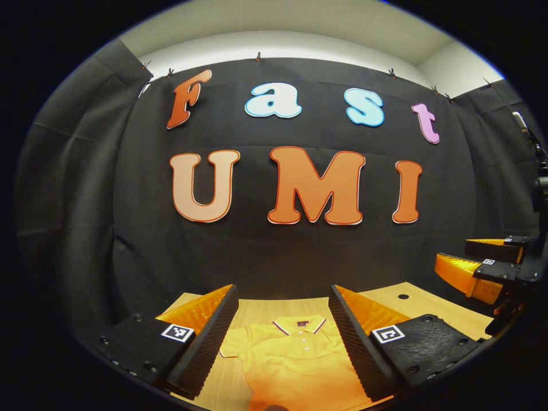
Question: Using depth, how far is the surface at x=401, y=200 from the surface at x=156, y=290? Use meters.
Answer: distance from the surface at x=401, y=200 to the surface at x=156, y=290 is roughly 1.28 meters

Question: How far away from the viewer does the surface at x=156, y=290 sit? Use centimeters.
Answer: Relative to the camera, the surface at x=156, y=290 sits at a depth of 65 centimeters.

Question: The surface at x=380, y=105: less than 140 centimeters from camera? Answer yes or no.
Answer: Yes.

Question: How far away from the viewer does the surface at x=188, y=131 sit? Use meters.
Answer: From where the picture was taken, the surface at x=188, y=131 is about 0.74 meters away.

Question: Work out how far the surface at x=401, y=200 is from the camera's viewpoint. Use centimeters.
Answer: The estimated depth of the surface at x=401, y=200 from the camera is 73 centimeters.

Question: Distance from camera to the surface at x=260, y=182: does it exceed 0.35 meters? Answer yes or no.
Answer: Yes.

